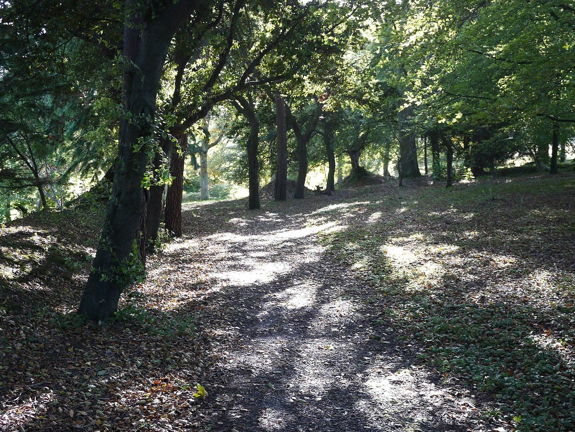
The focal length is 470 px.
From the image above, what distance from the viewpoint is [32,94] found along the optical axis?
13093 mm

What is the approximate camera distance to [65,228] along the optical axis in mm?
11637

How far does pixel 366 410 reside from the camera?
15.4 ft

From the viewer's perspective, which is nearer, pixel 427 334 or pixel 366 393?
pixel 366 393

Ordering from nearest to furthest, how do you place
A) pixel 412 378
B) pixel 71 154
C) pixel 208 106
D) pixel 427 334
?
pixel 412 378, pixel 427 334, pixel 208 106, pixel 71 154

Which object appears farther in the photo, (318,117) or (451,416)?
(318,117)

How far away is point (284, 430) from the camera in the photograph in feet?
14.5

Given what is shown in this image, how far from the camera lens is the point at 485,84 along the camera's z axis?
18.3 metres

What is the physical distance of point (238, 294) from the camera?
898 cm

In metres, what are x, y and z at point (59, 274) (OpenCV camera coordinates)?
(-4.06, 1.05, 8.57)

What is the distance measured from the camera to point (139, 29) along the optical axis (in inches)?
284

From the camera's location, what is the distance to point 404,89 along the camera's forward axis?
27378mm

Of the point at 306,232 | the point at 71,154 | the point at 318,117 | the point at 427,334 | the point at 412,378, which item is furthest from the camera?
the point at 318,117

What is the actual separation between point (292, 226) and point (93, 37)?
9.35 m

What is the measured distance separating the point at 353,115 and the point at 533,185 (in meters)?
11.3

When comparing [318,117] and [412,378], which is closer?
[412,378]

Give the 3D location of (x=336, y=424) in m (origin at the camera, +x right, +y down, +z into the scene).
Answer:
(0.48, 1.99, 4.48)

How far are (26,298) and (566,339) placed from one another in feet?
23.6

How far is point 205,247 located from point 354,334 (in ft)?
25.1

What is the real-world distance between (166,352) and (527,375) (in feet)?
14.0

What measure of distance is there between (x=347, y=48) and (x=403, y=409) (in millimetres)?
9703

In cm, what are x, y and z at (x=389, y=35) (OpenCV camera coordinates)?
(403, -708, 1866)

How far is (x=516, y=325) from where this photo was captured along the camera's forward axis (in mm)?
6242
